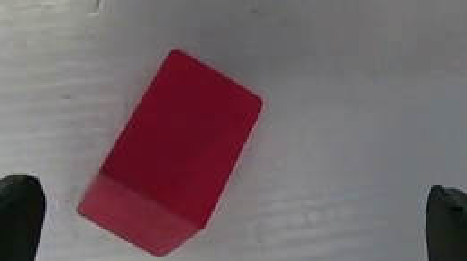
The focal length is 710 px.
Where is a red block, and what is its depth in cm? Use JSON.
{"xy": [159, 184], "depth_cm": 17.7}
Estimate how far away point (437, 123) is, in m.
0.201
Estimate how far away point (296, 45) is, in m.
0.194
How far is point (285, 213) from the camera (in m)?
0.209
